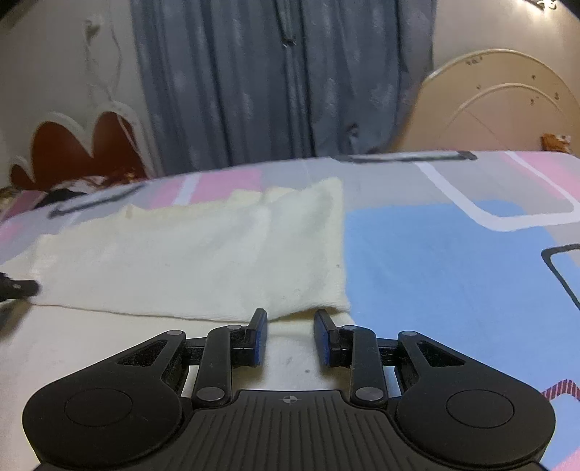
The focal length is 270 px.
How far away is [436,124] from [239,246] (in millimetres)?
1252

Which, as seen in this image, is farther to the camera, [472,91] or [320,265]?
[472,91]

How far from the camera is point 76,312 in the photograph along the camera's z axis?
18.1 centimetres

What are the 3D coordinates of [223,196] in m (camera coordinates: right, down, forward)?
(-0.079, -0.065, 0.315)

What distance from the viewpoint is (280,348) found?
0.462 feet

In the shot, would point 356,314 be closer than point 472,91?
Yes

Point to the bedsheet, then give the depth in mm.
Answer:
(435, 271), 179 mm

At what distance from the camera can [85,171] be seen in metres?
1.191

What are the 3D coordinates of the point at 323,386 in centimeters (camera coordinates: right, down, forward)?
(1.6, 6.2, 11.2)

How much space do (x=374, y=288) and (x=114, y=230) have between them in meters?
0.294

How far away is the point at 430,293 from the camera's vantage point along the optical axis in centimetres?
16.4

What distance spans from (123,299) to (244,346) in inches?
5.96

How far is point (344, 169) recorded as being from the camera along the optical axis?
1.098 ft

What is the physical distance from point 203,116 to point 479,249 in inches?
45.72

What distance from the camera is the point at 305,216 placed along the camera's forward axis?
0.237 meters

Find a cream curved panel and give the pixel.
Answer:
[508,108]

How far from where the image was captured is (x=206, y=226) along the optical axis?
10.05 inches

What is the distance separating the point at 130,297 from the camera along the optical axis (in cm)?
18.9

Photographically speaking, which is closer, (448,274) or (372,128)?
(448,274)
